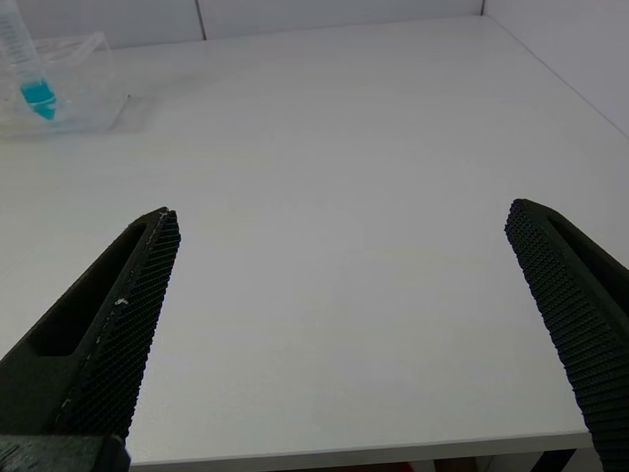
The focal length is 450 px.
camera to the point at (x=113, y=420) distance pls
3.2 in

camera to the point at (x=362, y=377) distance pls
10.0 in

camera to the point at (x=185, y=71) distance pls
23.8 in

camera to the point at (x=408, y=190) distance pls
14.8 in

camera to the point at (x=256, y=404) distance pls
9.7 in

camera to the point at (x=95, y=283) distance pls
3.6 in

